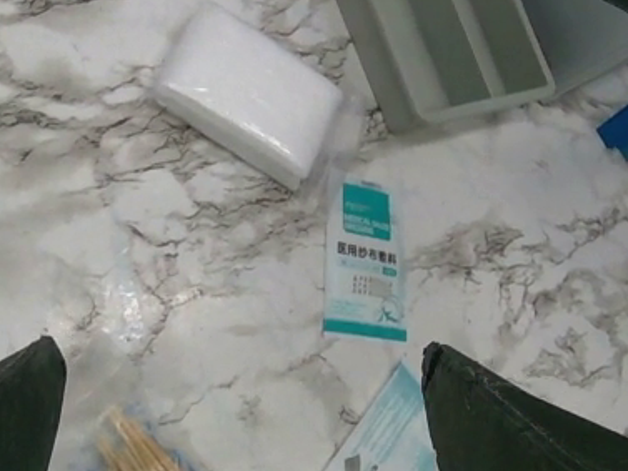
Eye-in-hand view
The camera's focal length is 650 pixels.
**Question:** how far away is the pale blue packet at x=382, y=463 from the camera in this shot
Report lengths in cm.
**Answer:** ~36 centimetres.

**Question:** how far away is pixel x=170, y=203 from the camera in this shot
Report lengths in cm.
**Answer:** ~34 centimetres.

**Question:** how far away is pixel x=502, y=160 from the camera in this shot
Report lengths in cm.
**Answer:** ~49 centimetres.

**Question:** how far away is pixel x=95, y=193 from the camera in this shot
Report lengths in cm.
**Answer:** ~32 centimetres.

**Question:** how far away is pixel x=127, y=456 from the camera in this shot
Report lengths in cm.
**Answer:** ~28 centimetres.

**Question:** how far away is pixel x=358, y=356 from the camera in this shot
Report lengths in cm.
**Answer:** ~37 centimetres.

